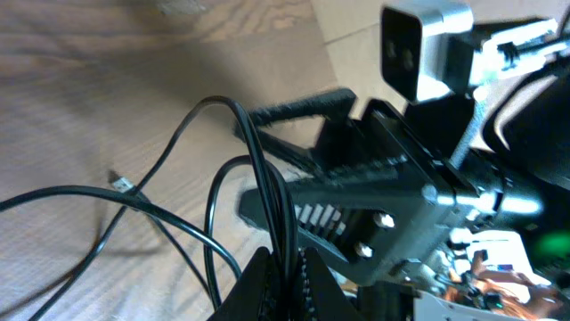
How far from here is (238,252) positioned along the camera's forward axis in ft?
1.181

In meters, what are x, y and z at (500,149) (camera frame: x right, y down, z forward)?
(0.132, -0.007, 0.177)

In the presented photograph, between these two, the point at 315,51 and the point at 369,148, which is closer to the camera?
the point at 369,148

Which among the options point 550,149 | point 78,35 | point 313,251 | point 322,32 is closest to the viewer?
point 313,251

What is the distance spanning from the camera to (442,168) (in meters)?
0.138

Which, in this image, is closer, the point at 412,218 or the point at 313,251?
the point at 313,251

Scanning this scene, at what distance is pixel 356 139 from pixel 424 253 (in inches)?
3.00

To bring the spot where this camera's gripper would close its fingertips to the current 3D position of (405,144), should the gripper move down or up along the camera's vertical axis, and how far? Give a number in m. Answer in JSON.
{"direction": "up", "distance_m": 0.042}

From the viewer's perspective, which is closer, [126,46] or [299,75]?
[126,46]

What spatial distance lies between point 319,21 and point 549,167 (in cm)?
72.5

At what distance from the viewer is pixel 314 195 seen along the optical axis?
124 millimetres

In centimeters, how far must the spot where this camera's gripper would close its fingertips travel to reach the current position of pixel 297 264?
0.9

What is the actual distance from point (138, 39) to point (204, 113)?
102 millimetres

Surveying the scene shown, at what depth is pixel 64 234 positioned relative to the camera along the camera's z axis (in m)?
0.209

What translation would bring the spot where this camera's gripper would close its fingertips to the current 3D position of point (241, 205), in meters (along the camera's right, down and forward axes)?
(-0.019, -0.014, 0.033)

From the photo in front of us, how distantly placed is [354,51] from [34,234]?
29.86 inches

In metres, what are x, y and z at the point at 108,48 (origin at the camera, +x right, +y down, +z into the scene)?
(-0.163, -0.102, 0.261)

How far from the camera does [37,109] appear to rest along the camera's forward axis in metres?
0.208

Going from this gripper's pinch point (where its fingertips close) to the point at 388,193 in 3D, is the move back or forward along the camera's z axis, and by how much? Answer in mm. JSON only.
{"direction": "forward", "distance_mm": 25}

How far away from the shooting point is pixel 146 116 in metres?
0.284

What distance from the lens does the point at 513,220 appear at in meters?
0.184

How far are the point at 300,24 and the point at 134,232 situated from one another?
0.581 metres

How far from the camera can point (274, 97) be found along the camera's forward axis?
0.504m

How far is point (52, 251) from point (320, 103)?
21.1 cm

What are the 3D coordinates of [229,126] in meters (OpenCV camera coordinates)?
(-0.078, -0.046, 0.389)

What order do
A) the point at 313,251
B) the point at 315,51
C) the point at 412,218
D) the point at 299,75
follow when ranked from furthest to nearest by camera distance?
the point at 315,51
the point at 299,75
the point at 412,218
the point at 313,251

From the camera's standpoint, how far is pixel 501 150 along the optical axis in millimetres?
177
